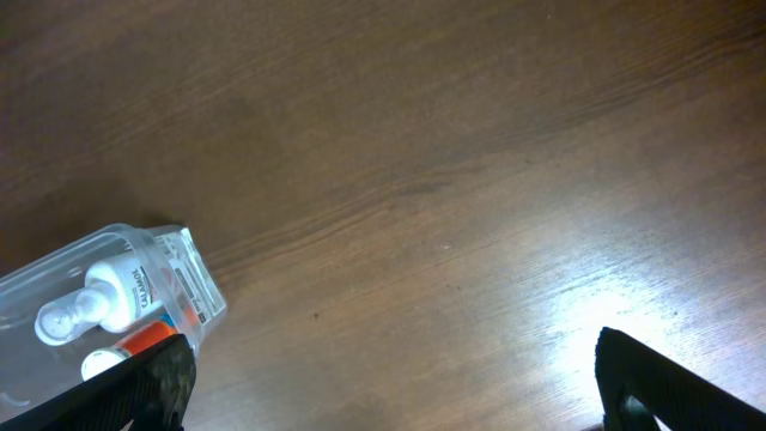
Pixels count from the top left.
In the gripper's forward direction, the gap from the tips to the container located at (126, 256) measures 21.1 cm.
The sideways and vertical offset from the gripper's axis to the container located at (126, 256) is 21.8 cm left and 9.9 cm down.
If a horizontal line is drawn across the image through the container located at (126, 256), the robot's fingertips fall below it.
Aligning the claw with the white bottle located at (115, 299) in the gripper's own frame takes 21.3 cm left and 12.0 cm down.
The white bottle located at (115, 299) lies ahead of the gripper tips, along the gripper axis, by 17.9 cm.
